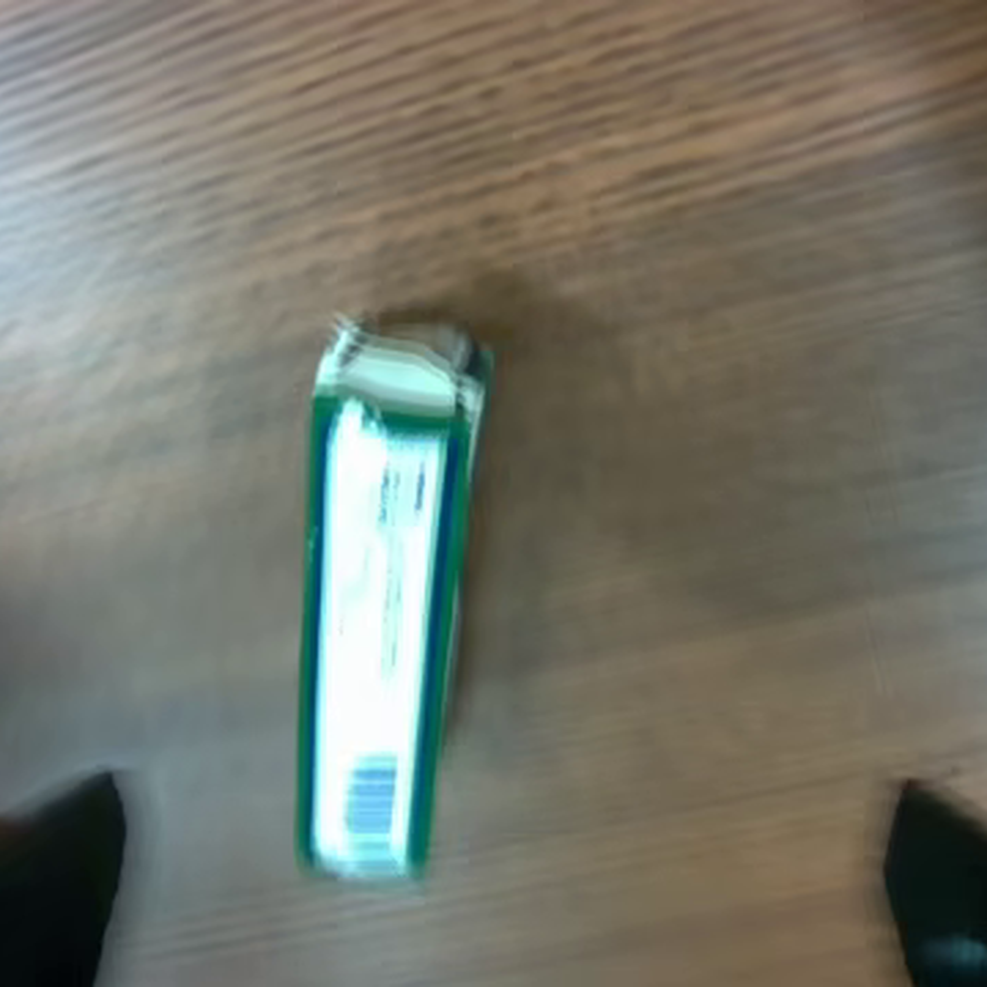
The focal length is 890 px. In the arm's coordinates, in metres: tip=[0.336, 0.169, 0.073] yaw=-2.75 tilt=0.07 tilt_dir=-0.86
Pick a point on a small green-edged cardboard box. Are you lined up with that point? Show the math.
Small green-edged cardboard box: at (418, 456)
Where the gripper would land: (515, 517)
Offset right in the image ~ -0.015 m
Offset up in the image ~ 0.022 m
Image right, in the arm's axes = (cos(yaw), sin(yaw)) = (cos(-2.75), sin(-2.75)) = (-0.924, -0.382)
Image up, in the arm's axes = (-sin(yaw), cos(yaw)) = (0.382, -0.924)
Move = offset right * image right + offset up * image up = -0.015 * (-0.924, -0.382) + 0.022 * (0.382, -0.924) = (0.022, -0.015) m
Goal = tip + move = (0.336, 0.169) + (0.022, -0.015) = (0.358, 0.154) m
Length of the move = sqrt(0.022**2 + (-0.015)**2) = 0.027 m
Lined up (within 0.02 m)? 0.027 >= 0.02, so no
